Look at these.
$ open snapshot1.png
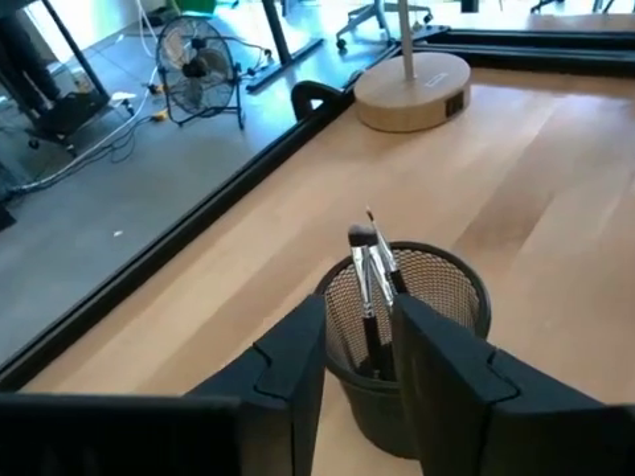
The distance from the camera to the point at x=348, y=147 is 0.522 metres.
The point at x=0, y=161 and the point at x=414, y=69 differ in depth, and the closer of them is the point at x=414, y=69.
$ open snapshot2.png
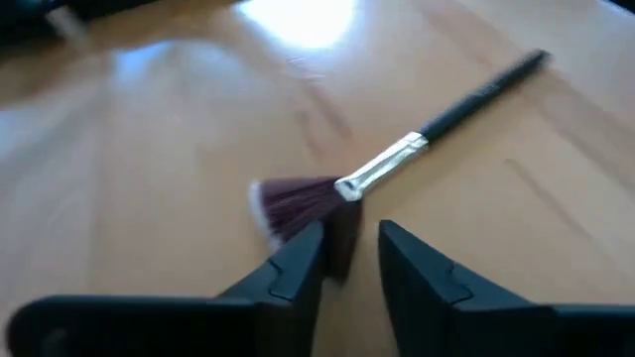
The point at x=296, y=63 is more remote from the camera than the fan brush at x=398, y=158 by 0.045 metres.
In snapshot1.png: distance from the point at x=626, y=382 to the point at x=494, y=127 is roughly 0.302 metres
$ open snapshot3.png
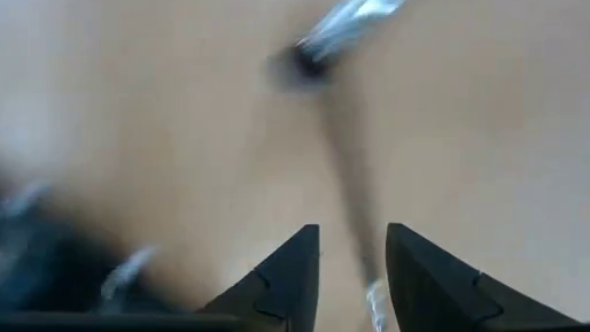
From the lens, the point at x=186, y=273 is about 0.285 metres away.
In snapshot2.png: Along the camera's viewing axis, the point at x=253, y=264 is 0.110 metres out.
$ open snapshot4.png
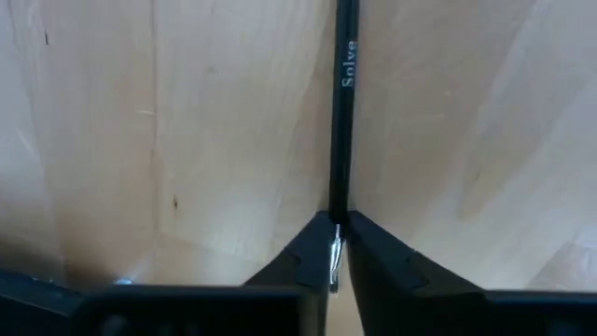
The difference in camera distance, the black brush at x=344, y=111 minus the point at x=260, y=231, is -0.038 metres.
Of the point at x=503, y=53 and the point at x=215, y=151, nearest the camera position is the point at x=503, y=53.
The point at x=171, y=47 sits 0.096 metres from the camera.
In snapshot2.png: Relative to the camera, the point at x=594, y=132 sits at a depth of 0.122 metres.
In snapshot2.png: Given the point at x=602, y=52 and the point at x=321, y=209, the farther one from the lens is the point at x=602, y=52.
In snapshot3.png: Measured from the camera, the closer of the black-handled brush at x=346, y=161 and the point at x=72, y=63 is the black-handled brush at x=346, y=161.
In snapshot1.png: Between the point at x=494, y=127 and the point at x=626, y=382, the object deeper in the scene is the point at x=494, y=127.
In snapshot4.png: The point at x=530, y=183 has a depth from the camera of 0.091 metres.
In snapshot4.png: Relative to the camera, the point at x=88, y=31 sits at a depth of 0.098 metres.
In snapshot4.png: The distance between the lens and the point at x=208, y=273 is 0.145 metres.
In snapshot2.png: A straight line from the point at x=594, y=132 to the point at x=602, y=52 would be 0.053 metres long.
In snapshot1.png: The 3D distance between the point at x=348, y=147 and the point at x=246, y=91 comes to 2.795 metres.
